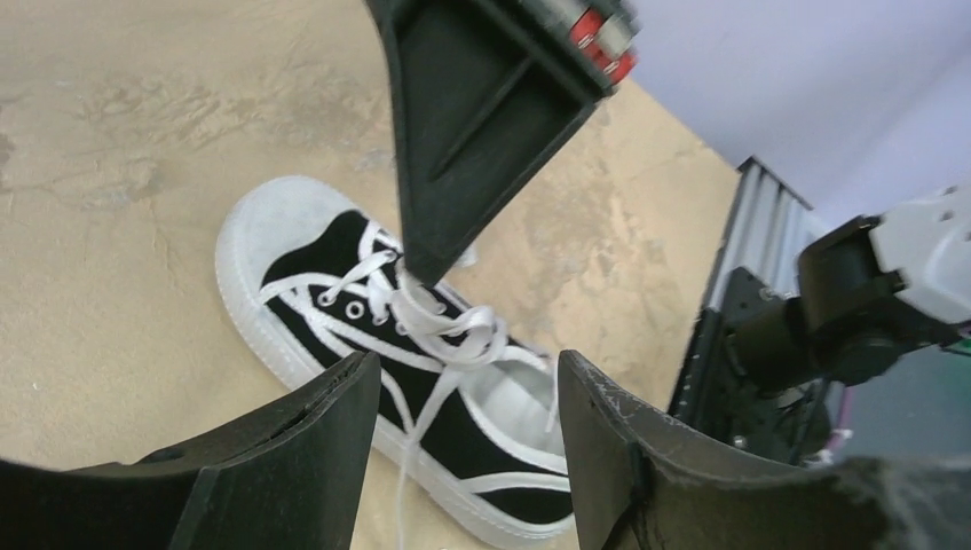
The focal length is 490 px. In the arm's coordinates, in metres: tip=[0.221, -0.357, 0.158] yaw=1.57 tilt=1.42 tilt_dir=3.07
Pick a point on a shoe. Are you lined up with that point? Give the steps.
Shoe: at (325, 298)
Going straight down, the gripper lands at: (367, 464)
Gap right in the picture: about -0.040 m
Gap up in the picture: about 0.065 m
Picture right, in the arm's axes = (cos(yaw), sin(yaw)) = (cos(1.57), sin(1.57)) = (0.001, 1.000)
Picture up, in the arm's axes = (-sin(yaw), cos(yaw)) = (-1.000, 0.001)
Move = gap right * picture right + gap up * picture up = -0.040 * (0.001, 1.000) + 0.065 * (-1.000, 0.001) = (-0.065, -0.040) m
New position = tip + move = (0.221, -0.357) + (-0.065, -0.040) = (0.156, -0.397) m
Length of the move = sqrt((-0.065)^2 + (-0.040)^2) = 0.076 m
Lined up (within 0.02 m)? 0.076 >= 0.02, so no
